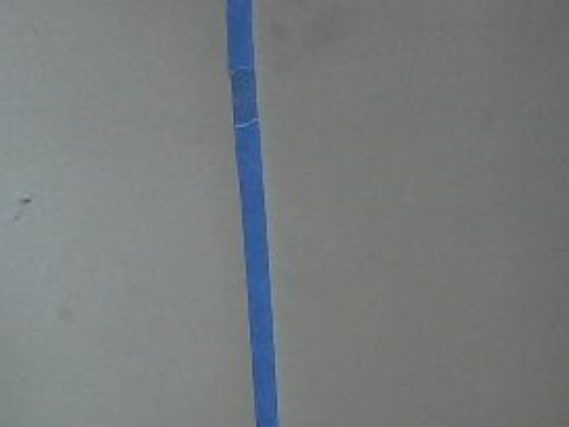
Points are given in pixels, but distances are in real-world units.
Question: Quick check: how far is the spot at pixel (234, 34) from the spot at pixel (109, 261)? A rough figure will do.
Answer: 4 in.

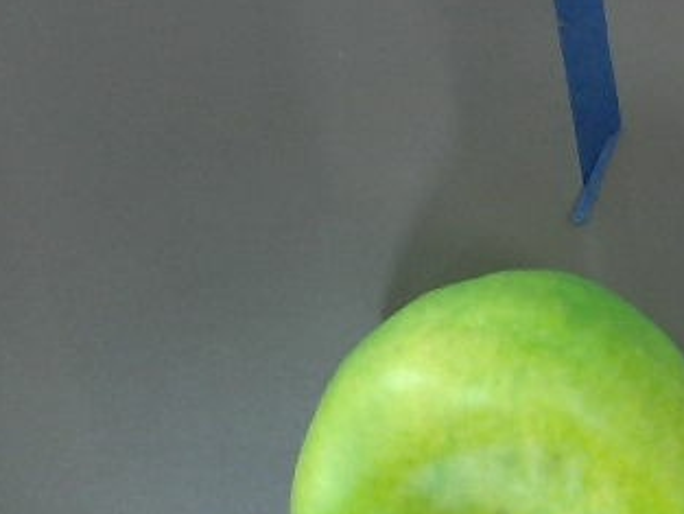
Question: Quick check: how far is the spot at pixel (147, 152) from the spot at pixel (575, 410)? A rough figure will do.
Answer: 5 in.

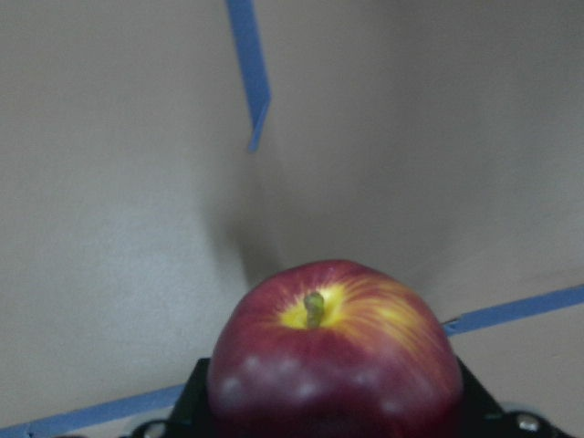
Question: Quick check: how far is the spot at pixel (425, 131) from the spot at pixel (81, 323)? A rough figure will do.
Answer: 7 in.

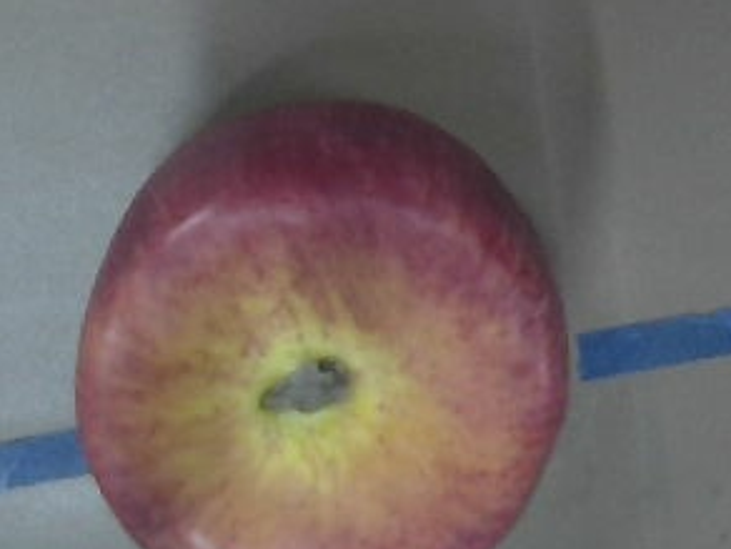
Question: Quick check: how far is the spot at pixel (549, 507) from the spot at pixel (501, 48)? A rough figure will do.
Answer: 4 in.

